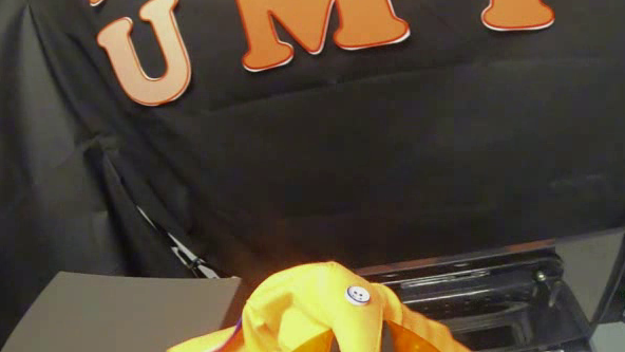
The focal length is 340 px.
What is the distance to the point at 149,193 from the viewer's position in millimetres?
1060

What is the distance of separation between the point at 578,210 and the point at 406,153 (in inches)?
22.89

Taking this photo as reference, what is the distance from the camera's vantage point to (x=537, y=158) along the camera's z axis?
74.4cm

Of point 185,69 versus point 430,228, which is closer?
point 185,69

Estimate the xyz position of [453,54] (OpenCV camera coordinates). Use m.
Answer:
(0.306, -0.317, 0.670)

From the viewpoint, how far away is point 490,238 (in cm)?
89.8

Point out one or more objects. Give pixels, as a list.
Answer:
- white button [359,295]
- open dark top-loading washing machine [522,326]

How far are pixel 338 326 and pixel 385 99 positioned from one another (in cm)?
71.1

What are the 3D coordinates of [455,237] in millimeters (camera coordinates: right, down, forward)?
(415, 207, 921)

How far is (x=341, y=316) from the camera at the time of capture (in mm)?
128

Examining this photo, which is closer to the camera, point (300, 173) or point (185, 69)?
point (185, 69)

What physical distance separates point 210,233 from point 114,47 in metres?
0.762

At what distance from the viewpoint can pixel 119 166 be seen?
100.7 centimetres

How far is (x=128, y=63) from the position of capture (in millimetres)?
804

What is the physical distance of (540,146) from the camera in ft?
2.390

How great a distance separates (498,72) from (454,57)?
115 millimetres

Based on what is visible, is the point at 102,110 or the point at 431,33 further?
the point at 102,110

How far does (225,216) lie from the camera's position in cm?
106.9
